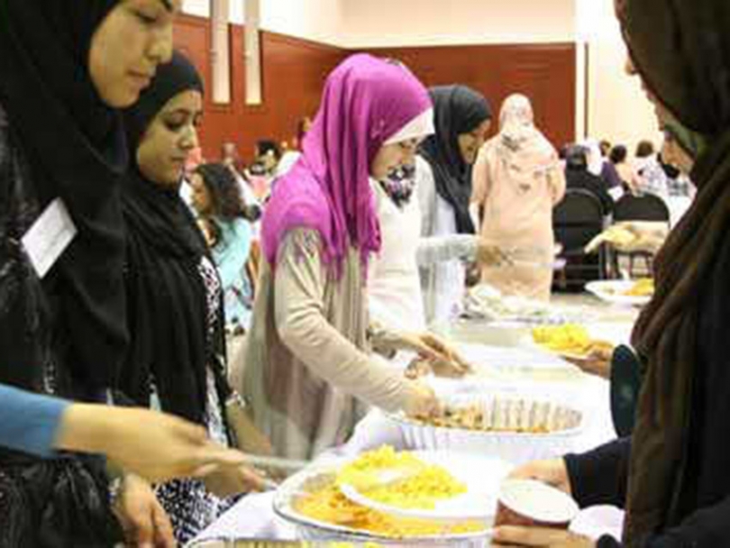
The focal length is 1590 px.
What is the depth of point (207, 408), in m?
2.800
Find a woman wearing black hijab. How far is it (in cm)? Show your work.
Pixel: (450, 187)
Endpoints: (437, 320), (459, 86)
Size in pixels = sqrt((459 - 437)**2 + (320 - 86)**2) = 235 px
Real size ~ 73.0 cm
Distance from the camera = focal length * real size / size in pixels = 1590 * 73.0 / 235 = 493.9 cm
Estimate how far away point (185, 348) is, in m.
2.722
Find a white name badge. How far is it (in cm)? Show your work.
Pixel: (49, 237)
Endpoints: (36, 273), (63, 203)
Size in pixels = sqrt((63 - 36)**2 + (273 - 203)**2) = 75 px
Real size ~ 10.2 cm
Distance from the camera = focal length * real size / size in pixels = 1590 * 10.2 / 75 = 216.2 cm
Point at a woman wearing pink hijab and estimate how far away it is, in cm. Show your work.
Pixel: (332, 266)
Endpoints: (299, 458), (367, 55)
Size in pixels = sqrt((367 - 299)**2 + (458 - 55)**2) = 409 px
Real size ~ 78.7 cm
Distance from the camera = focal length * real size / size in pixels = 1590 * 78.7 / 409 = 305.9 cm
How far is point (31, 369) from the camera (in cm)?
211.9
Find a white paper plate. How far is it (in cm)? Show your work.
Pixel: (459, 504)
Endpoints: (347, 497), (506, 477)
Size in pixels = sqrt((506 - 347)**2 + (497 - 477)**2) = 160 px
Real size ~ 24.8 cm
Distance from the camera = focal length * real size / size in pixels = 1590 * 24.8 / 160 = 246.4 cm
